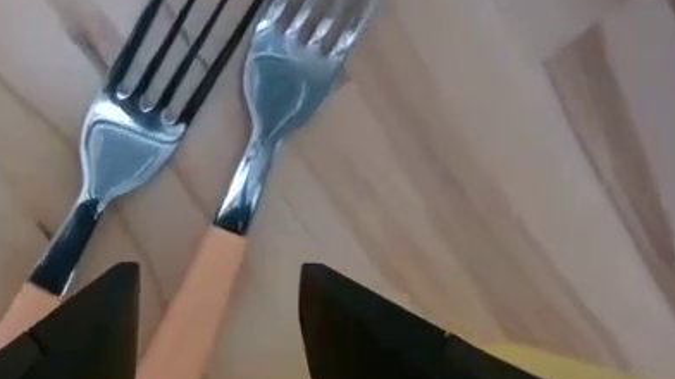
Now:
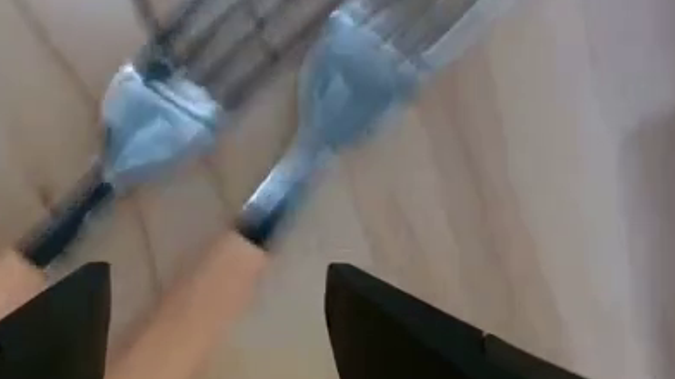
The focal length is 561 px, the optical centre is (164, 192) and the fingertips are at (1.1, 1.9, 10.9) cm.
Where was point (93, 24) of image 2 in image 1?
[55, 77]
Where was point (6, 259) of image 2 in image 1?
[25, 291]
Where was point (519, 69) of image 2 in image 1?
[431, 31]
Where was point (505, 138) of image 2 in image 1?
[436, 92]
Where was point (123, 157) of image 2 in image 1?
[104, 183]
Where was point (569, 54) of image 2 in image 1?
[472, 7]
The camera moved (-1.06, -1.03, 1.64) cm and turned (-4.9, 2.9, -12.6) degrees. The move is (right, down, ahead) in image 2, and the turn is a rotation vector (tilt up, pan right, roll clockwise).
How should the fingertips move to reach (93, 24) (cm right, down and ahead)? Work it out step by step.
Same point in image 1: (55, 77)
Lens distortion: small
Without the rotation = (55, 77) rotated by (4.9, -2.9, 12.6) degrees = (57, 0)
Shift in x = 57 - 93 = -36 px
Pixels from centre = 57 - 164 = -107 px
Depth = (focal length × move right - pixels from centre × move ahead) / shift = (561 × (-1.06) - (-107) × 1.64) / (-36) = (-594.66 - (-175.48)) / (-36) = -419.18 / (-36) = 11.6 cm
Right of the camera = (x - centre x) × depth / focal length = (93 - 164) × 11.6 / 561 = -1.5 cm
Down from the camera = (y - centre y) × depth / focal length = (24 - 192) × 11.6 / 561 = -3.5 cm
Offset = (right, down, depth) - fingertips = (-1.5, -3.5, 11.6) - (1.1, 1.9, 10.9) = (-2.6, -5.4, 0.7) cm
Between the fingers? no
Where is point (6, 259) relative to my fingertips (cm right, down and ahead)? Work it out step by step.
Same point in image 1: (25, 291)
Lens distortion: small
Without the rotation = (25, 291) rotated by (4.9, -2.9, 12.6) degrees = (-17, 208)
Shift in y = 208 - 259 = -51 px
Pixels from centre = 208 - 192 = 16 px
Depth = (focal length × move down - pixels from centre × move ahead) / shift = (561 × (-1.03) - 16 × 1.64) / (-51) = (-577.83 - 26.24) / (-51) = -604.07 / (-51) = 11.8 cm
Right of the camera = (x - centre x) × depth / focal length = (6 - 164) × 11.8 / 561 = -3.3 cm
Down from the camera = (y - centre y) × depth / focal length = (259 - 192) × 11.8 / 561 = 1.4 cm
Offset = (right, down, depth) - fingertips = (-3.3, 1.4, 11.8) - (1.1, 1.9, 10.9) = (-4.4, -0.5, 0.9) cm
Between the fingers? maybe
